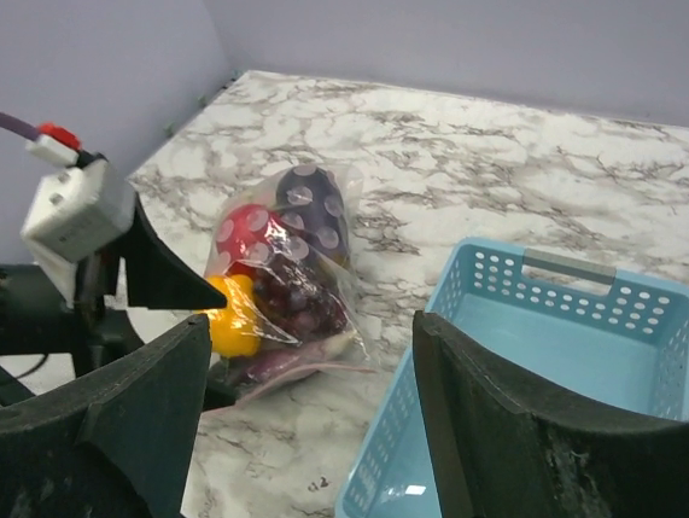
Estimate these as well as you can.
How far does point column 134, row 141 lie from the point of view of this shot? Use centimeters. Somewhere near 88.3 centimeters.
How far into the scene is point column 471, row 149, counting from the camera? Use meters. 0.696 meters.
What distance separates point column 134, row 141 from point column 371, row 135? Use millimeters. Looks like 456 millimeters.
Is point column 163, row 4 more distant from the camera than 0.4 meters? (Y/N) Y
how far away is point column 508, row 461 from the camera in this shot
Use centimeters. About 7.5 centimeters.
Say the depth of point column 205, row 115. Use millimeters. It's roughly 909 millimeters from the lens.
